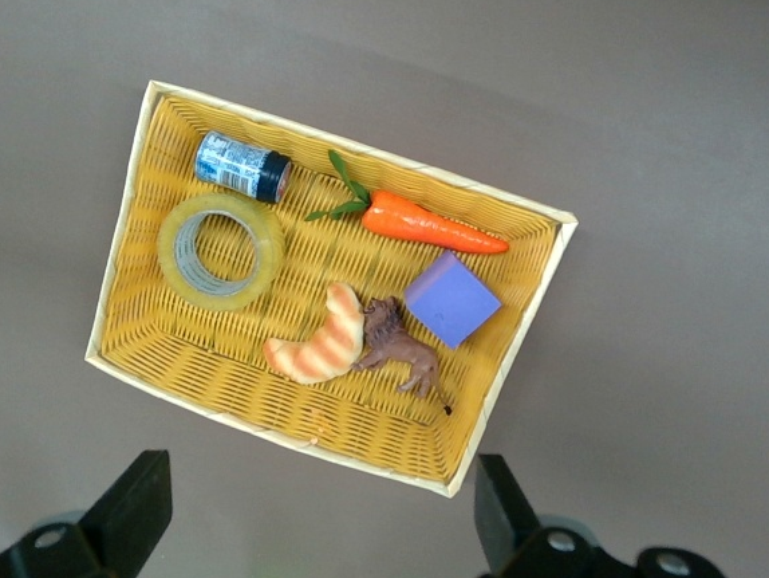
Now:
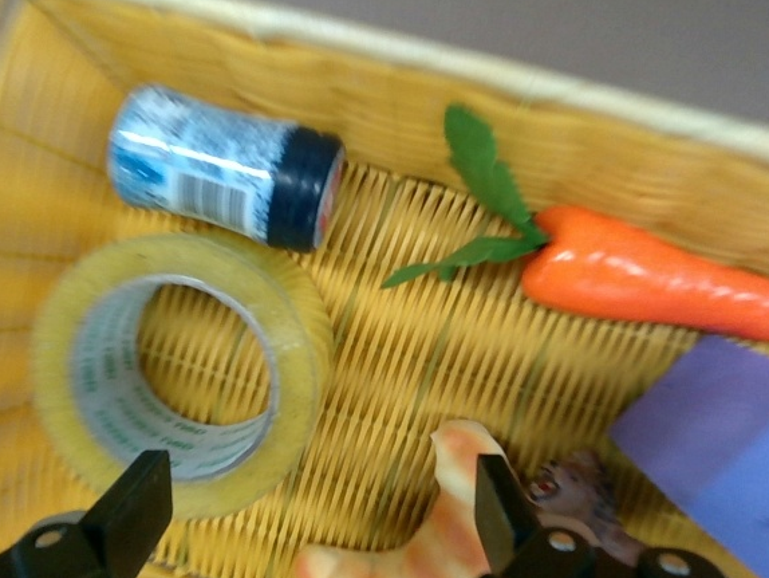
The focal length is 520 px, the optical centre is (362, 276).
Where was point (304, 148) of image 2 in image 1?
[272, 162]
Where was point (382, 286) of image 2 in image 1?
[306, 220]
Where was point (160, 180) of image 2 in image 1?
[214, 172]
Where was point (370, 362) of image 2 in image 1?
[301, 255]
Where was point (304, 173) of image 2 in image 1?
[272, 171]
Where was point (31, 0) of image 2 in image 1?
[166, 97]
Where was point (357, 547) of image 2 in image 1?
[292, 340]
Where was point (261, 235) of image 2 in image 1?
[254, 196]
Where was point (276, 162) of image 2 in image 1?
[260, 168]
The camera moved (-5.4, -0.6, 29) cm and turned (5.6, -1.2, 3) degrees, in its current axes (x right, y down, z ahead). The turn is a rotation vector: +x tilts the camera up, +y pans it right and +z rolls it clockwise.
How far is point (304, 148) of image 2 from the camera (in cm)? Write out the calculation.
Same point in image 1: (272, 162)
Lens distortion: small
With the camera's turn undone = (272, 162) rotated by (-5.6, 1.2, -3) degrees = (280, 219)
Parallax in y = 219 - 148 = 71 px
Pixels from centre = 219 - 276 = -57 px
Depth = (focal length * move down - pixels from centre * move ahead) / parallax = (520 * (-0.6) - (-57) * 29) / 71 = (-312 - (-1653)) / 71 = 1341 / 71 = 18.9 cm
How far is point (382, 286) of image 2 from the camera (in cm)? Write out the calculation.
Same point in image 1: (306, 220)
Lens distortion: small
With the camera's turn undone = (306, 220) rotated by (-5.6, 1.2, -3) degrees = (316, 274)
Parallax in x = 316 - 382 = -66 px
Pixels from centre = 316 - 362 = -46 px
Depth = (focal length * move right - pixels from centre * move ahead) / parallax = (520 * (-5.4) - (-46) * 29) / (-66) = (-2808 - (-1334)) / (-66) = -1474 / (-66) = 22.3 cm
